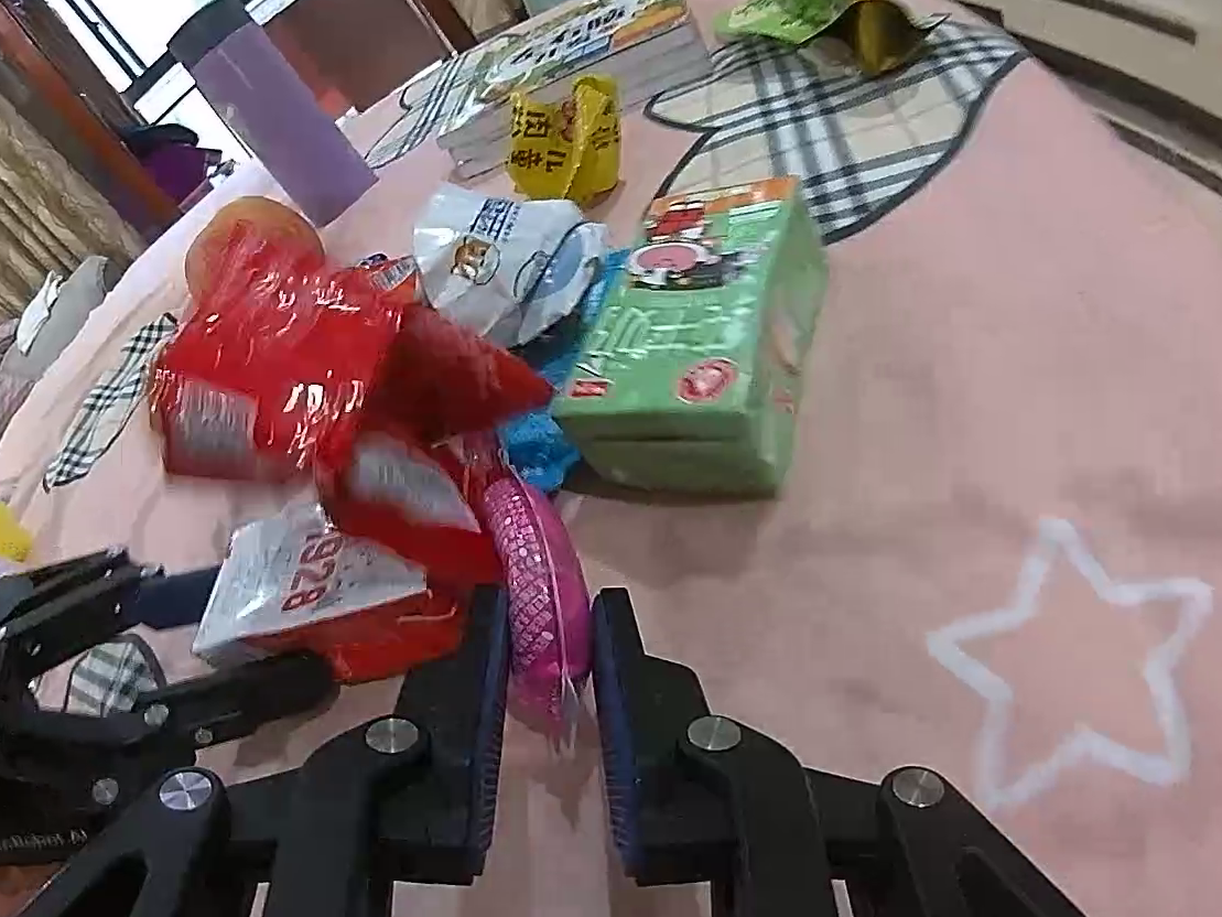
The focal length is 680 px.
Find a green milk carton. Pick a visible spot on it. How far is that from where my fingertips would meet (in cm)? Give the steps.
Where the fingertips would meet: pixel (547, 616), depth ≈ 12.9 cm
Green milk carton: pixel (683, 386), depth ≈ 14.3 cm
Forward = object depth − fingertip depth = 14.3 − 12.9 = 1.4 cm
Right of the fingertips ≈ 2.9 cm
Down from the fingertips ≈ -4.6 cm
Total distance = √(forward² + right² + down²) = √(1.4² + 2.9² + (-4.6)²) = 5.6 cm
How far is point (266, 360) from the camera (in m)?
0.11
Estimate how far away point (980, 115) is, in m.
0.18
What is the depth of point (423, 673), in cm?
9.5
